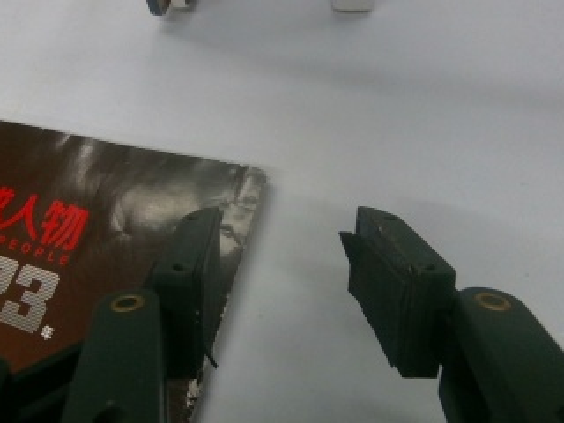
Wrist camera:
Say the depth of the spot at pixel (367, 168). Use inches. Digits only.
5.7
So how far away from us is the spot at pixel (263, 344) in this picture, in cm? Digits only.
12.8
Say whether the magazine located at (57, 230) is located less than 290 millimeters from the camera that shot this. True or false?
True
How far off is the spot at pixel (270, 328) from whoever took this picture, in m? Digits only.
0.130
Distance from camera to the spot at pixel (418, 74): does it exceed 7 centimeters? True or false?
True
